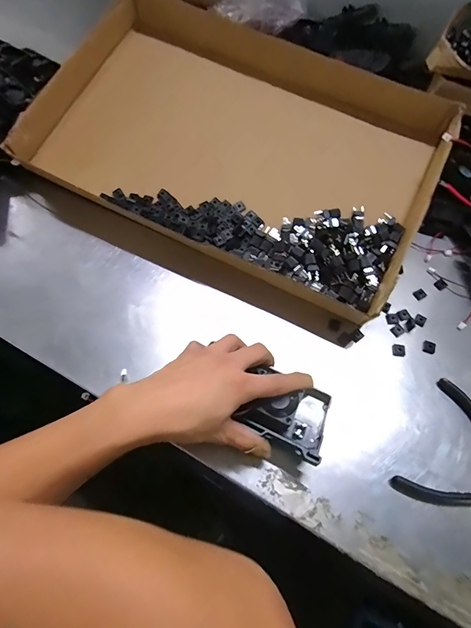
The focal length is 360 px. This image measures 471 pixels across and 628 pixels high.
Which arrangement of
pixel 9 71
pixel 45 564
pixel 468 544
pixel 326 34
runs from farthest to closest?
pixel 326 34
pixel 9 71
pixel 468 544
pixel 45 564

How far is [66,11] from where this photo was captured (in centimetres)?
107.9

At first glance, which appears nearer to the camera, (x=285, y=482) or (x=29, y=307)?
(x=285, y=482)

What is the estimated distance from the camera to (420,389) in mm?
405

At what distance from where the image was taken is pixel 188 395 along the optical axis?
295 millimetres

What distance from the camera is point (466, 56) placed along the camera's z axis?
478 mm

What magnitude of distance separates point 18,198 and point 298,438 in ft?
1.637

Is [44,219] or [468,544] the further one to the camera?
[44,219]

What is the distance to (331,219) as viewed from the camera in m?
0.456

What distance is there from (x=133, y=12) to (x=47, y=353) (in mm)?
506

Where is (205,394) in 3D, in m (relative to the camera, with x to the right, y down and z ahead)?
(-0.024, 0.066, 0.300)

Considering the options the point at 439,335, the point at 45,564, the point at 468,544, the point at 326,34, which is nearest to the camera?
the point at 45,564

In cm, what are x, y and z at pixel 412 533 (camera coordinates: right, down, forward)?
(16.2, 20.1, 33.1)

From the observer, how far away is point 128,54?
0.550m

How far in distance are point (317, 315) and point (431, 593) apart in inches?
10.86

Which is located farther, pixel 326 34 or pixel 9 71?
pixel 326 34

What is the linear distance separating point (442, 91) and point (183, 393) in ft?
1.789

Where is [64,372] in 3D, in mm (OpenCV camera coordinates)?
(-192, 66, 413)

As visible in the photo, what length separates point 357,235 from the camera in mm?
429

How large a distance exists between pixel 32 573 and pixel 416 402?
1.216 feet

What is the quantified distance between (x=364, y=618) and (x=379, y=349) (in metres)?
0.615

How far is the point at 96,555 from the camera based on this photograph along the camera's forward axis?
8.01 inches

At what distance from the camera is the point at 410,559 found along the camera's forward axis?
320 mm
